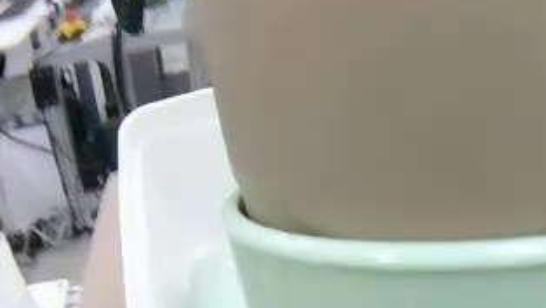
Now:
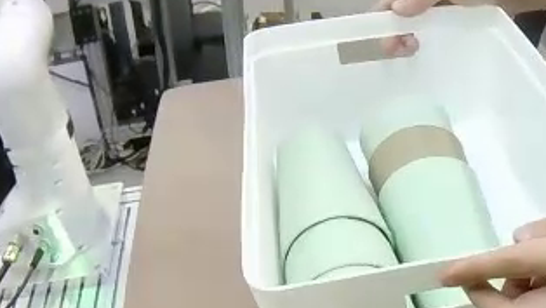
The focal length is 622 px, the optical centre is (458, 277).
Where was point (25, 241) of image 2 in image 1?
out of view
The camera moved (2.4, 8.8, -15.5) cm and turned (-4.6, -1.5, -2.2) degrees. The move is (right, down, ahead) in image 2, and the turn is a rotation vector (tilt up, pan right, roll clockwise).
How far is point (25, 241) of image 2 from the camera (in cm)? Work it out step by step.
In image 1: out of view, so can't triangulate
Depth by eye ≈ 81.6 cm
